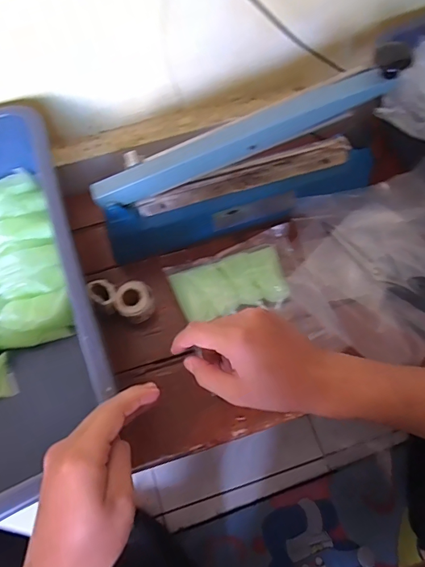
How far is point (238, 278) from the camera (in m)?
0.559
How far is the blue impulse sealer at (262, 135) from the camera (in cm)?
55.3
